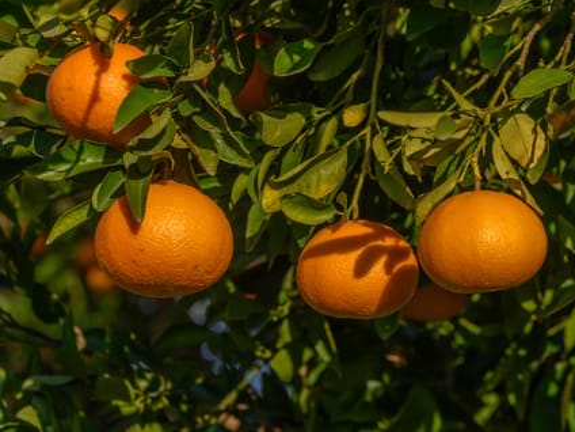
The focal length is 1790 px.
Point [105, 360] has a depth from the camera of 123.7 cm.
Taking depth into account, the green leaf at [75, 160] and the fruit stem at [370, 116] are 16.0 cm apart.
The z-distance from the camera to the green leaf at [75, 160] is 95.1 cm.
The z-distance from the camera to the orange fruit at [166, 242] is 90.8 cm.
